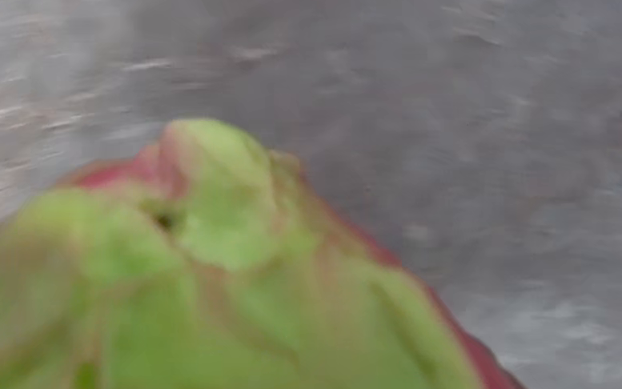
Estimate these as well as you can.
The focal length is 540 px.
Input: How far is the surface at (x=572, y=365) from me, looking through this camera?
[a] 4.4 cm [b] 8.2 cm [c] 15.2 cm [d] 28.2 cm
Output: c
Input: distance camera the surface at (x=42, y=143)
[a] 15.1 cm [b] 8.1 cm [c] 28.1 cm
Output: a
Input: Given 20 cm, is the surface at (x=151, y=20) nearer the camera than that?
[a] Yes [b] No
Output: a
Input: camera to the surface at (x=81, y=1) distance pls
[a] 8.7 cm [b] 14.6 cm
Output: b
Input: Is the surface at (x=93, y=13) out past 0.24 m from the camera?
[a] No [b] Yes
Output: a
